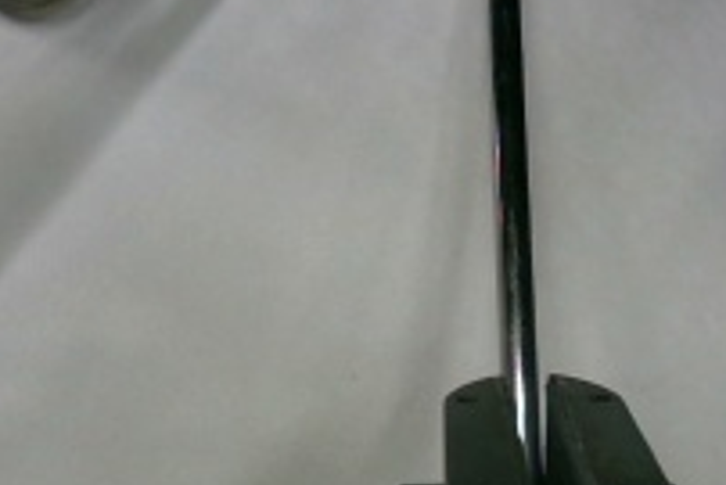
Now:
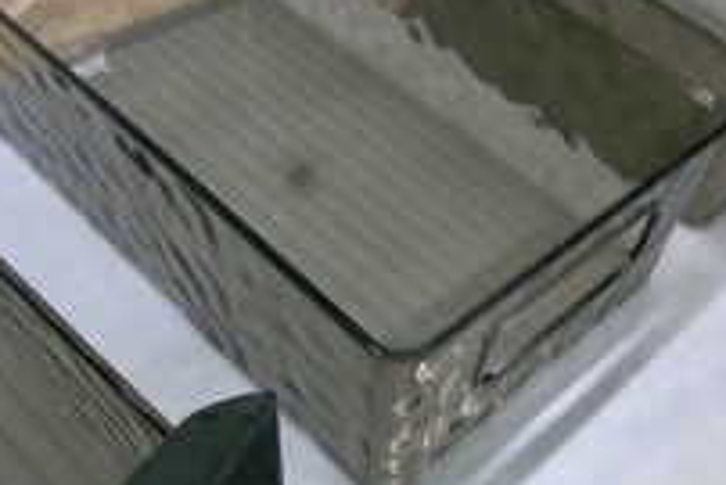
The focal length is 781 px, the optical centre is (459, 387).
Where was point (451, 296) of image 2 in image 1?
out of view
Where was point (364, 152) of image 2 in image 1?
out of view
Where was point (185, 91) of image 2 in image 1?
out of view
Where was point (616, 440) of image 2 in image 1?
out of view
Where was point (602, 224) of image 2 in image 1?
out of view
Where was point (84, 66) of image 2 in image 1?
out of view
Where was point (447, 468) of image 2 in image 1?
out of view
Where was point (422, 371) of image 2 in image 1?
out of view
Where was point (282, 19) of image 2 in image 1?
out of view
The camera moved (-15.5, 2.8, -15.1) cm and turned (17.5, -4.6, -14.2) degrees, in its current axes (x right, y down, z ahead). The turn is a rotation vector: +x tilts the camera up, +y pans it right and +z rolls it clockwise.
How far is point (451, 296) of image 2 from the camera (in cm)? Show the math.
Match in image 1: out of view, so can't triangulate
Depth by eye ≈ 28.9 cm
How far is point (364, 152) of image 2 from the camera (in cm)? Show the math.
Match in image 1: out of view, so can't triangulate
Depth by eye ≈ 32.7 cm
